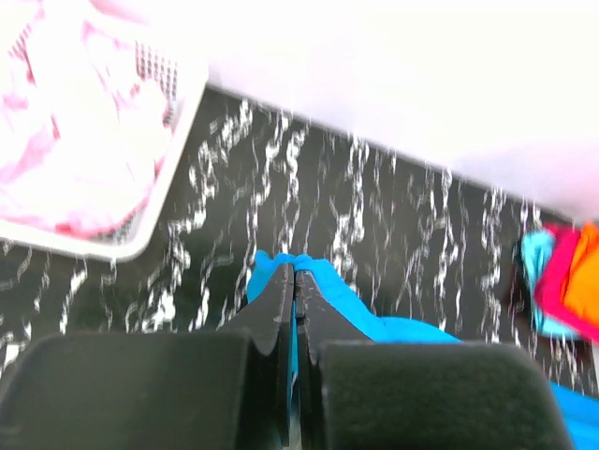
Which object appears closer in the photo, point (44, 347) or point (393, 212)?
point (44, 347)

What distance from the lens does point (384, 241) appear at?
0.689 m

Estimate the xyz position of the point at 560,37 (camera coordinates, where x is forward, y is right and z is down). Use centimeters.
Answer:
(48.4, 34.8, -25.6)

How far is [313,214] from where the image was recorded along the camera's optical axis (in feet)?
2.163

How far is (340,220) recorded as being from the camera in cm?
67.3

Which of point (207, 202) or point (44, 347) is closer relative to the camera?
point (44, 347)

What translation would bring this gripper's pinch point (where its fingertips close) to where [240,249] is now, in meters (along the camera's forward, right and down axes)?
(0.444, -0.097, 0.015)

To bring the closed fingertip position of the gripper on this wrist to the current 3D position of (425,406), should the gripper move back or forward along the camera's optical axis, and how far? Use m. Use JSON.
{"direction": "back", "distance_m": 0.115}

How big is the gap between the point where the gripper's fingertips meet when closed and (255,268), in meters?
0.438

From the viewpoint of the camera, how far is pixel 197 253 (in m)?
0.568

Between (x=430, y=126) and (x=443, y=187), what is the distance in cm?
15.8

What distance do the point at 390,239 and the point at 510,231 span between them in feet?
1.042

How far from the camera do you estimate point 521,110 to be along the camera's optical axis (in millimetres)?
610

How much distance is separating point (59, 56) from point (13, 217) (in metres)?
0.242

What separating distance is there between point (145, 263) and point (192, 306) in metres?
0.093

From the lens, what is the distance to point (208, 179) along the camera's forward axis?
2.019ft

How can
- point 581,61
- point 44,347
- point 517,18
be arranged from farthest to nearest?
point 581,61 → point 517,18 → point 44,347

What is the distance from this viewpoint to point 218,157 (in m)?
0.634

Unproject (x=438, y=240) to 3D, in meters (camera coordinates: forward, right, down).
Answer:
(0.732, 0.277, 0.024)

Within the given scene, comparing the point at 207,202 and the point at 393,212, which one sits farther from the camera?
the point at 393,212

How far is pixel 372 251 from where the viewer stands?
67.4cm

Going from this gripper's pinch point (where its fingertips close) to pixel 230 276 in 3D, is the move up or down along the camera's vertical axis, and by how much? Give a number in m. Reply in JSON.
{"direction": "down", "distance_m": 0.055}

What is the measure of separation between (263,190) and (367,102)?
24.5cm

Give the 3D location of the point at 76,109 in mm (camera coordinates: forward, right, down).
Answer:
(544, -339, -180)

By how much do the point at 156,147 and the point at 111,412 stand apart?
0.590 metres

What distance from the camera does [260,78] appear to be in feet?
2.108

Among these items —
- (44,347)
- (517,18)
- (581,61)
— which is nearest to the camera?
(44,347)
